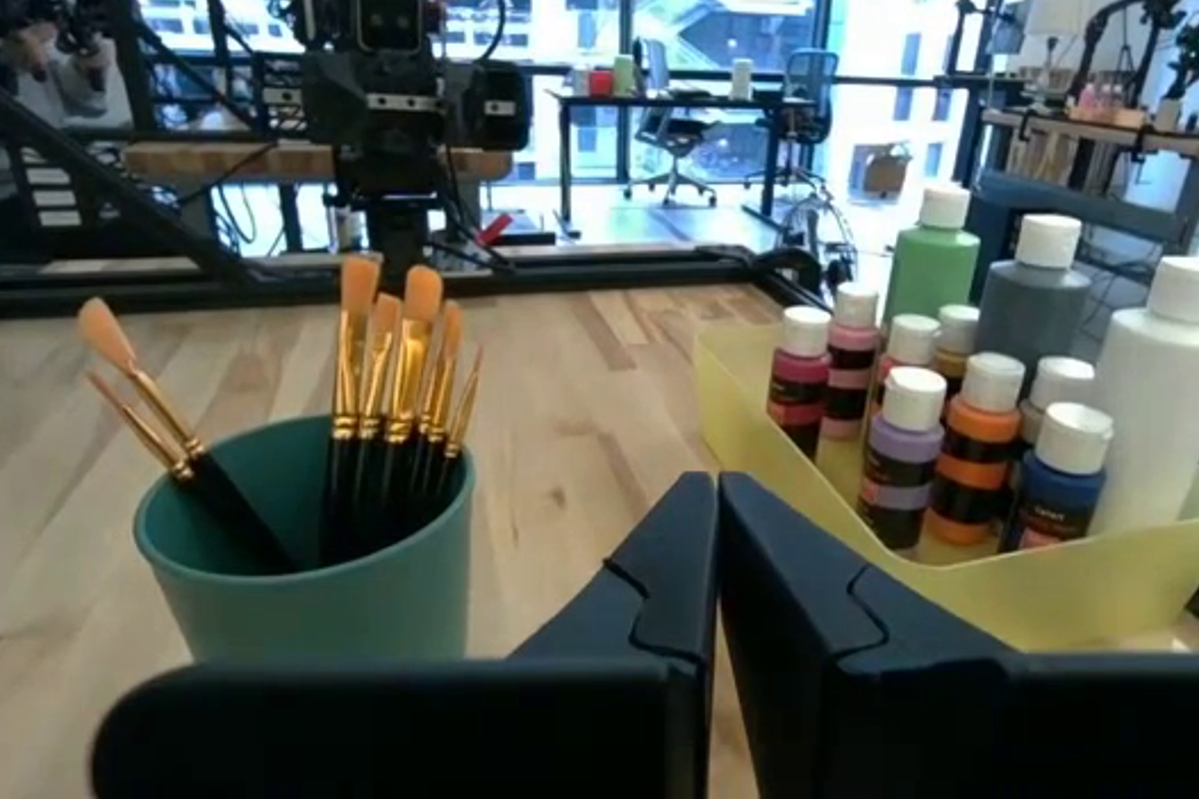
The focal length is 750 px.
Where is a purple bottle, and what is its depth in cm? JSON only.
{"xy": [904, 435], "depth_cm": 37.5}
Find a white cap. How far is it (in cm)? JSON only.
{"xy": [1070, 447], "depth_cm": 31.0}
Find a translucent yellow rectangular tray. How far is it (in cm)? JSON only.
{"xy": [1086, 592], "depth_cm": 30.8}
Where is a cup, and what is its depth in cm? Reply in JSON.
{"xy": [374, 608], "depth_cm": 18.3}
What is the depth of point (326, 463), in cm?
23.7
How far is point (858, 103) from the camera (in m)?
5.024
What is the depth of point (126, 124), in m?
1.605
